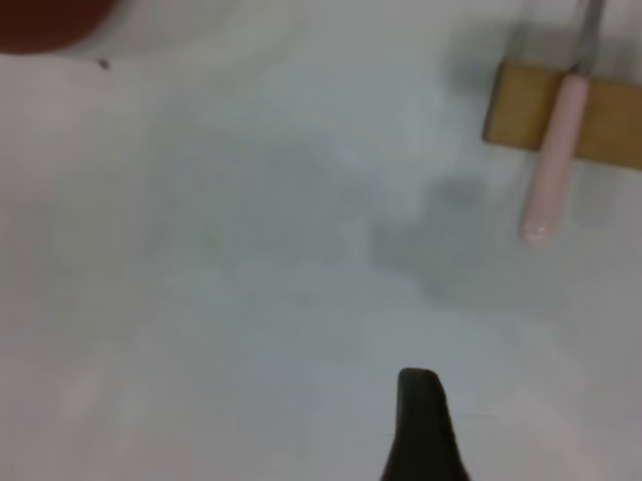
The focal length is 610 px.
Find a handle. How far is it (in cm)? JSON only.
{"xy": [545, 202], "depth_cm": 23.2}
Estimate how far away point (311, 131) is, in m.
0.285
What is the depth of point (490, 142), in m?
0.253
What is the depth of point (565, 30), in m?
0.261
